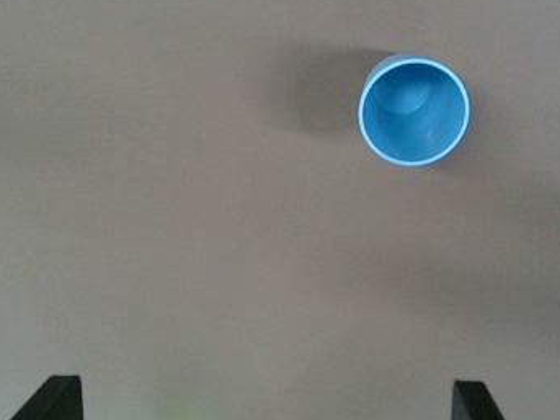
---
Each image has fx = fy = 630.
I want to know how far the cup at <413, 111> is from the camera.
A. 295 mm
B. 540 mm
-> B
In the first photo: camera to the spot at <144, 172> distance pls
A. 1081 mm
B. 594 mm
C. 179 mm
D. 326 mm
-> B
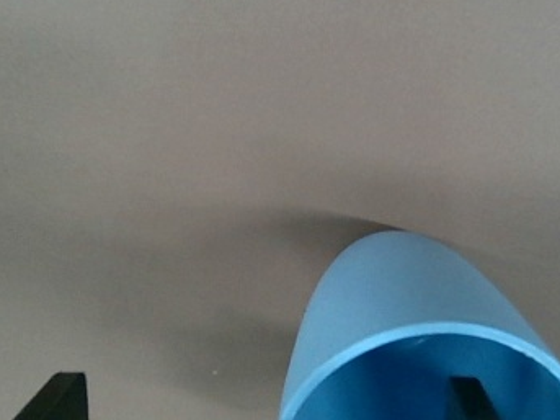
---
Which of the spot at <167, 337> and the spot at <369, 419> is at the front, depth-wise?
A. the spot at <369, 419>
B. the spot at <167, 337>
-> A
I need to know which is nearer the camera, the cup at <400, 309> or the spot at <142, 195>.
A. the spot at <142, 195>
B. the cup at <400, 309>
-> B
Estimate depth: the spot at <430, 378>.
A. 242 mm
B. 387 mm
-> A
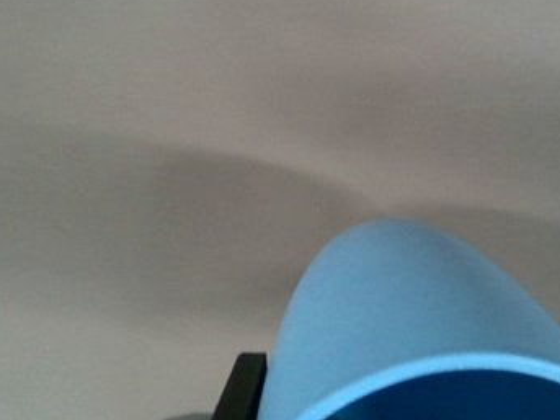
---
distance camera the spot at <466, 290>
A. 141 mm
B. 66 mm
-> A
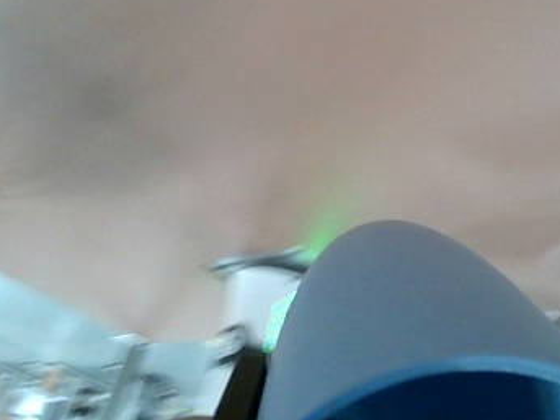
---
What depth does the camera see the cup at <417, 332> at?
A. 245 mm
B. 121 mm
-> B
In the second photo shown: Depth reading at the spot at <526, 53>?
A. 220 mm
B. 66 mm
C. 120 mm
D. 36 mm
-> A
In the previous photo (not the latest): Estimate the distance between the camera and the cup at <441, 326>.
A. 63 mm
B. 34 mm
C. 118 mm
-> C
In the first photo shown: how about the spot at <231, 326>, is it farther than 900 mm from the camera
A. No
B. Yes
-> A
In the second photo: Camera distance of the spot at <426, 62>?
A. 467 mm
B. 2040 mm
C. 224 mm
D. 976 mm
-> C
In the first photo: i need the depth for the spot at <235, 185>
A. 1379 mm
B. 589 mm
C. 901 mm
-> B
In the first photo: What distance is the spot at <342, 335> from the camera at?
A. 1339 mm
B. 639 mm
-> B
